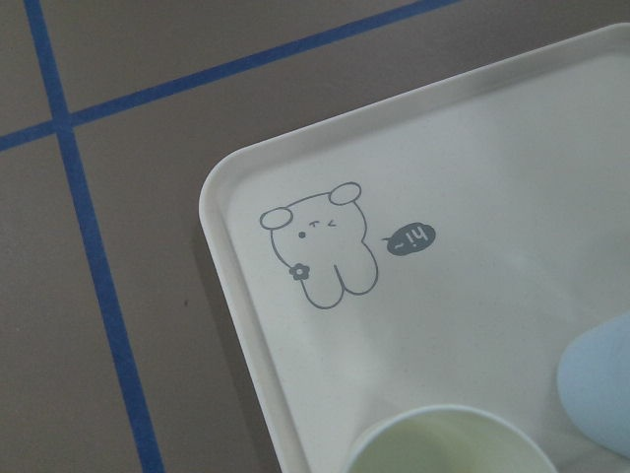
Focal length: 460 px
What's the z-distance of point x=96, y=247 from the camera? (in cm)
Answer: Point x=96, y=247 sits about 25.1 cm away.
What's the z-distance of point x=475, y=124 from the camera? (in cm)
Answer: Point x=475, y=124 sits about 27.4 cm away.
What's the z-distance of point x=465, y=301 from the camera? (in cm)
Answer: Point x=465, y=301 sits about 24.3 cm away.
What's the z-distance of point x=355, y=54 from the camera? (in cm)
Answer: Point x=355, y=54 sits about 29.1 cm away.
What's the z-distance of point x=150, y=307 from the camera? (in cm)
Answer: Point x=150, y=307 sits about 24.2 cm away.
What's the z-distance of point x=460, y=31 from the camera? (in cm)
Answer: Point x=460, y=31 sits about 29.6 cm away.
